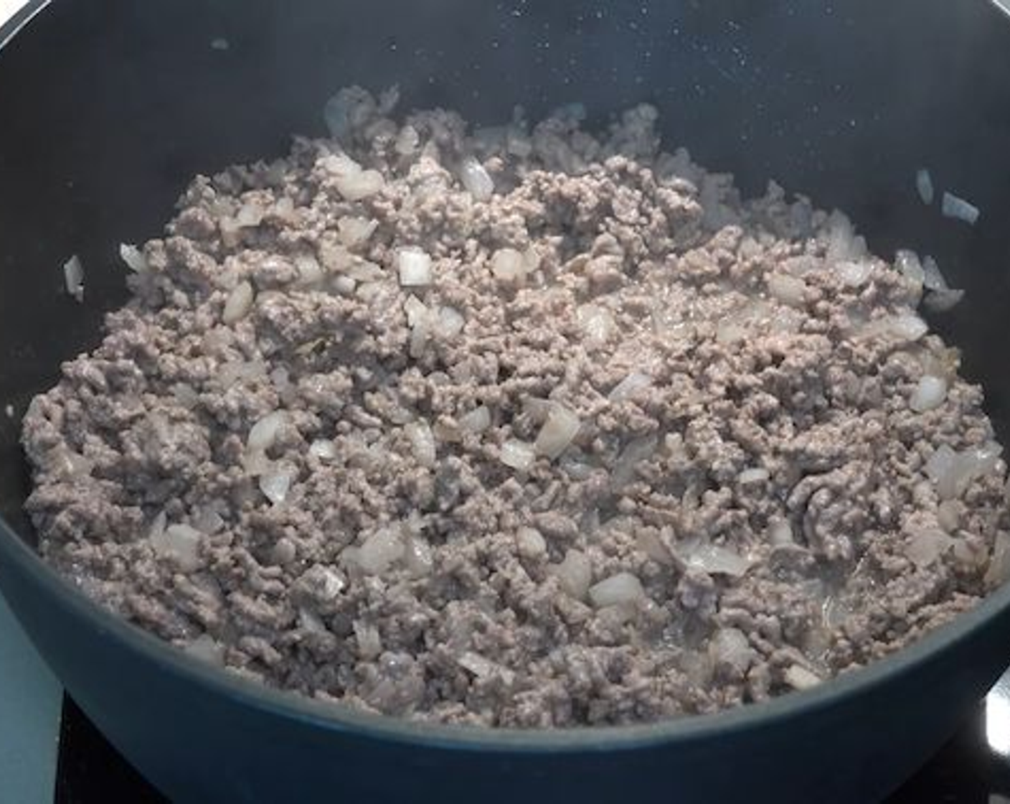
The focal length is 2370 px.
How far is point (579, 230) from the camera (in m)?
0.638
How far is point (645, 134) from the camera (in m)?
0.650
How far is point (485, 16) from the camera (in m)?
0.638
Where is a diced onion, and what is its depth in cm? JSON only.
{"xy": [714, 559], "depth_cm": 56.2}
